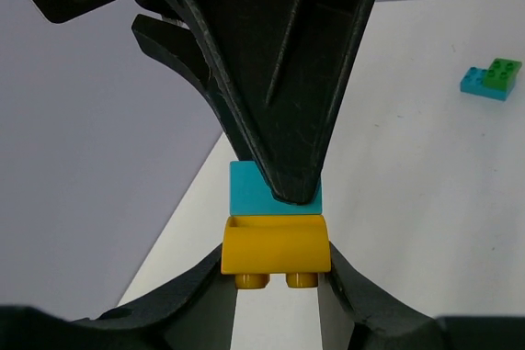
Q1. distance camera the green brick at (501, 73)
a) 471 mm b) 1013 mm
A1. a

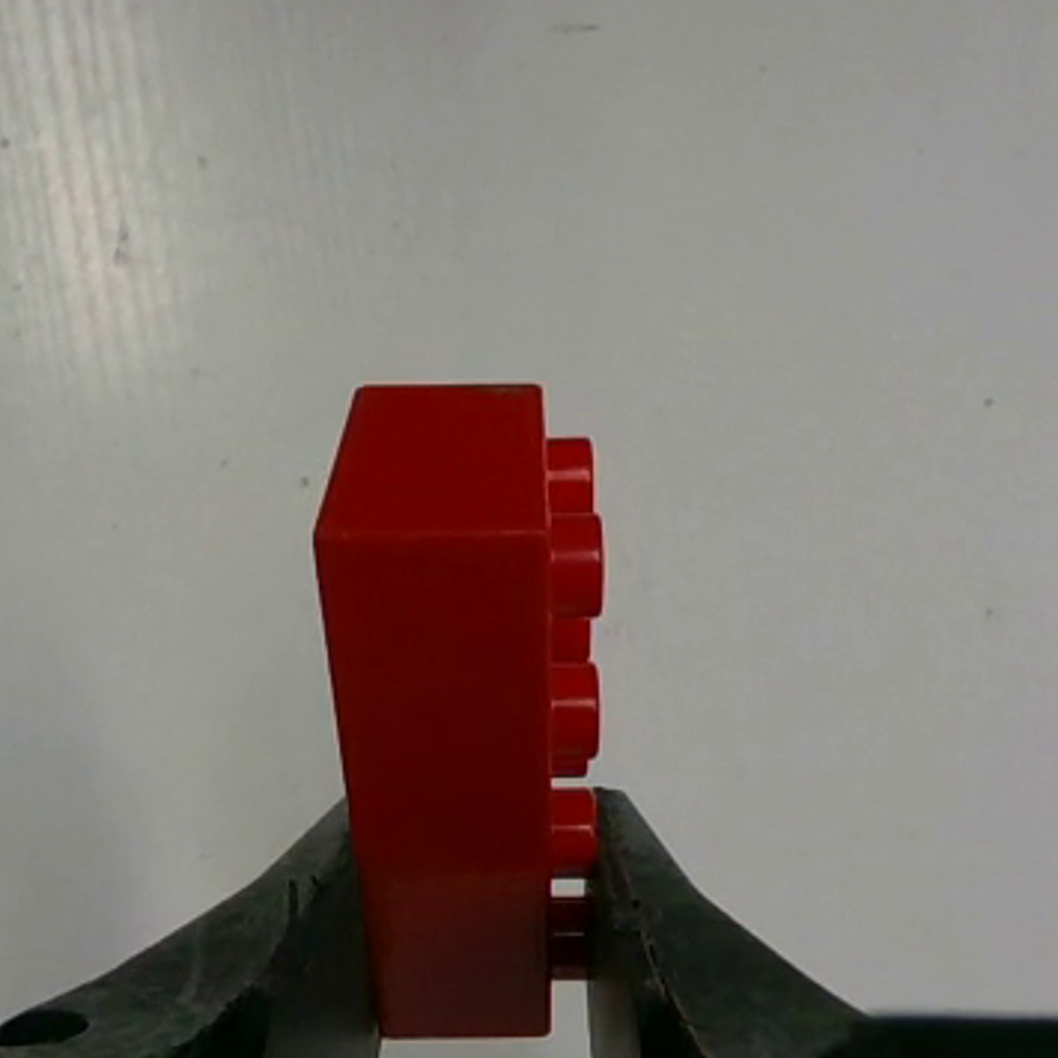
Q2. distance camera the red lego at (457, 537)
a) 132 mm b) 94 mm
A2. b

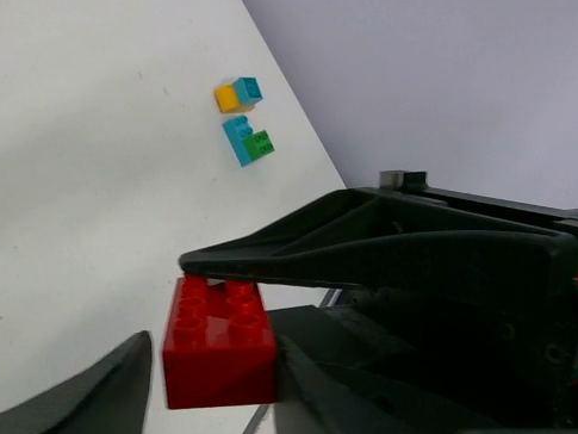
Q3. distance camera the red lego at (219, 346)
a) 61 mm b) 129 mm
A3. b

